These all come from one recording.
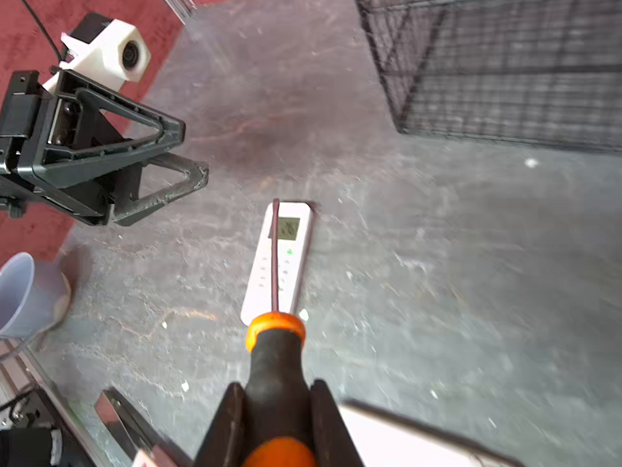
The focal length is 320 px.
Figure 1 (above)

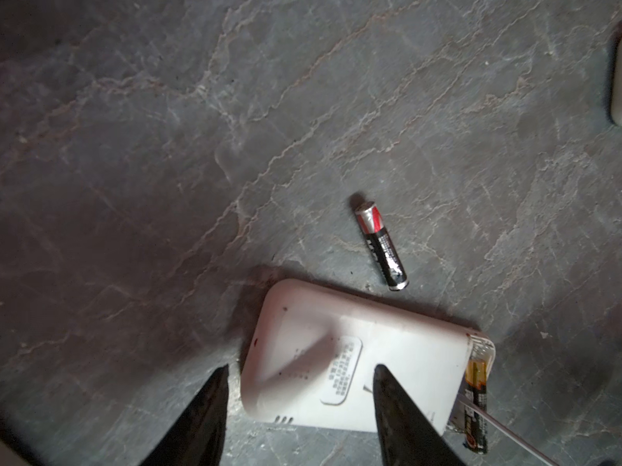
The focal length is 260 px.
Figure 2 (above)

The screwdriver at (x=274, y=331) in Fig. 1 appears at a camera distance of 0.097 metres.
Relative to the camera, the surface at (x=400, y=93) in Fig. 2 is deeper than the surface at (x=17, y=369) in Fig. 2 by 0.037 metres.
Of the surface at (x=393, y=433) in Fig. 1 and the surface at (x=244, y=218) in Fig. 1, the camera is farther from the surface at (x=244, y=218) in Fig. 1.
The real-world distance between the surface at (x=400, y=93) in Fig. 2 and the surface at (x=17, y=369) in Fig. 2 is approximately 0.190 metres.
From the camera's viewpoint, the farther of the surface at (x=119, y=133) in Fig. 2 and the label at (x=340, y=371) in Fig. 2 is the label at (x=340, y=371) in Fig. 2.
